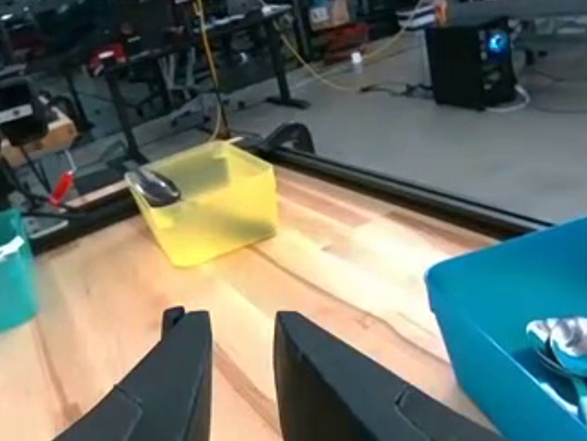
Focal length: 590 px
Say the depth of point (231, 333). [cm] 39.3 cm.
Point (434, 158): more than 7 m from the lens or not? No.
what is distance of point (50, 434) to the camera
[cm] 33.2 cm.
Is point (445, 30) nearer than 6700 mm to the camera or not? Yes.
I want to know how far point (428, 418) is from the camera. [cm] 7.1 cm.
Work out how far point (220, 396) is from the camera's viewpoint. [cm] 34.0 cm.
